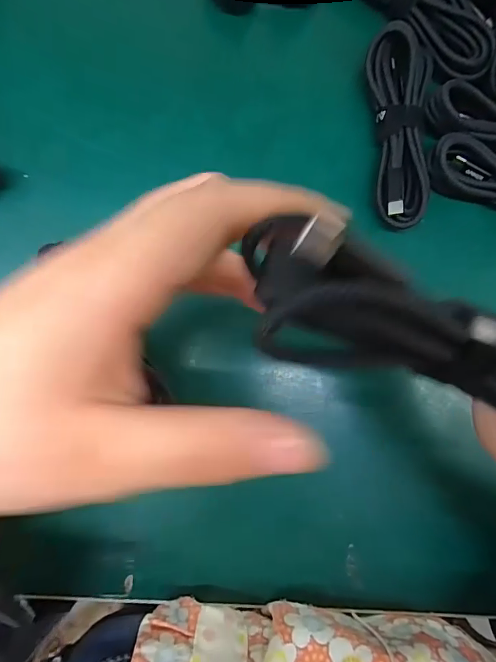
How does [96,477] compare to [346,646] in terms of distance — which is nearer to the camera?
[96,477]

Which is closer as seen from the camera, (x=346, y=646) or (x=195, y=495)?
(x=346, y=646)

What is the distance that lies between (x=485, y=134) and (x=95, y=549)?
0.340 meters

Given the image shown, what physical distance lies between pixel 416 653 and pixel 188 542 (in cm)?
12.7

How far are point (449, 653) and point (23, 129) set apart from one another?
357 mm

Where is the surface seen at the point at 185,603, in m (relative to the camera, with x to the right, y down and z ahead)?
(-0.032, 0.141, 0.201)

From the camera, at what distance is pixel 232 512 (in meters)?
0.238

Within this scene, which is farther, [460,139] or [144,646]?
[460,139]

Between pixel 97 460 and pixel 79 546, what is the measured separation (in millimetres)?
181

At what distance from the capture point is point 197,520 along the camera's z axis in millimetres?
235

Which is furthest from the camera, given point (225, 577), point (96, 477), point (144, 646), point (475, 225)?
point (475, 225)

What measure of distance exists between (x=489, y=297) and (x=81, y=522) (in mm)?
307

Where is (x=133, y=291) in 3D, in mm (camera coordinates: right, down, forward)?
(-26, -9, 88)

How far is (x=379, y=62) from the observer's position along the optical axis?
0.758 feet

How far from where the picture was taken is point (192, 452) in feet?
0.296

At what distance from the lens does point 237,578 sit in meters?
0.224

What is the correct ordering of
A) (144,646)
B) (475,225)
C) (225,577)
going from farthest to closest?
(475,225)
(225,577)
(144,646)

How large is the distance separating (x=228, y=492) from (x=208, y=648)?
0.256 ft

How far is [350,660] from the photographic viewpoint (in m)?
0.177

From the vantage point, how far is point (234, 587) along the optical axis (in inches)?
8.74

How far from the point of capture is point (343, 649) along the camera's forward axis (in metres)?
0.179

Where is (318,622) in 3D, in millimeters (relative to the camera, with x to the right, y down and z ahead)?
(34, 142, 190)

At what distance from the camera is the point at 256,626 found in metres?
0.199
